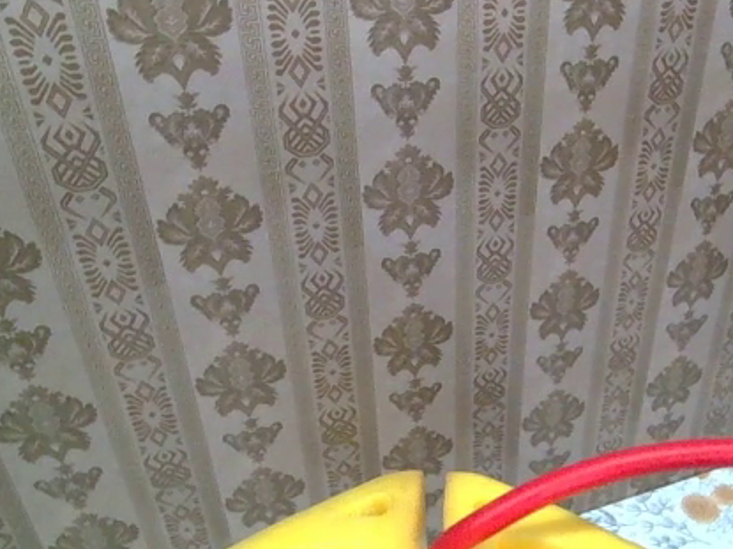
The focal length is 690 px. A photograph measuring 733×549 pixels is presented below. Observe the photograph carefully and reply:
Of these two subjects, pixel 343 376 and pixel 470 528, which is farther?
pixel 343 376

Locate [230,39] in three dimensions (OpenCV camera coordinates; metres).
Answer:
(-0.081, -0.142, 0.417)

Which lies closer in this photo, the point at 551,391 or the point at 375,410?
the point at 375,410

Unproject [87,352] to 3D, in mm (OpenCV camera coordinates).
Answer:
(-195, 54, 498)

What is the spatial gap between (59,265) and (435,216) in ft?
0.856

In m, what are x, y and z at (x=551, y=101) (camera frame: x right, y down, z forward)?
(0.137, -0.128, 0.495)

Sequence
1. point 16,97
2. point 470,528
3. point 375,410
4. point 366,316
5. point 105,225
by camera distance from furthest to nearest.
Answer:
point 375,410
point 366,316
point 105,225
point 16,97
point 470,528

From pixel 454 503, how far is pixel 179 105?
0.391 meters

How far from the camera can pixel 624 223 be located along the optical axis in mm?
572

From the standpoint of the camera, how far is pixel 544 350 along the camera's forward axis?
2.042 feet

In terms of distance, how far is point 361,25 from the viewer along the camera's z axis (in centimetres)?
43.2

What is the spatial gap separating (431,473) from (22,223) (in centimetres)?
41.9

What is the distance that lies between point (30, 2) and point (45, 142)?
0.260 ft

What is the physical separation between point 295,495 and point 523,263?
28.9 centimetres

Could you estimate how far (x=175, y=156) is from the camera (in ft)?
1.457

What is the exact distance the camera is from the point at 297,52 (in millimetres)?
431

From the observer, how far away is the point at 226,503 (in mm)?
610

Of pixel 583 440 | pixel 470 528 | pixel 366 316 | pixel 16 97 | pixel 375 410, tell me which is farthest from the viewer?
pixel 583 440

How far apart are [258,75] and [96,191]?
12.6 cm

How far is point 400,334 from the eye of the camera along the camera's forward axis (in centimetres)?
56.7

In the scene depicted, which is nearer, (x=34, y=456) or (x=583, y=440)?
(x=34, y=456)

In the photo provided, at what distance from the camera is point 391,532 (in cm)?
7.5

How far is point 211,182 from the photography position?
459mm
